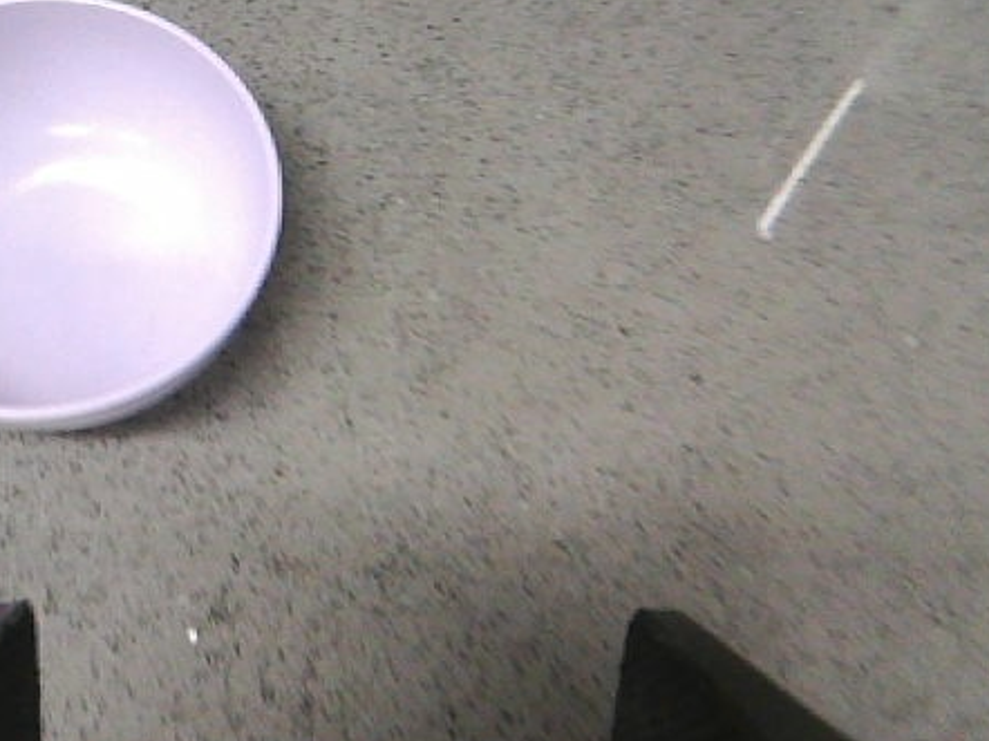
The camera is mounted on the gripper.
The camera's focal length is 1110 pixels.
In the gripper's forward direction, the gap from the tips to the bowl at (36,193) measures 10.2 inches.
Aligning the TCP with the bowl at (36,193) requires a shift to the left.
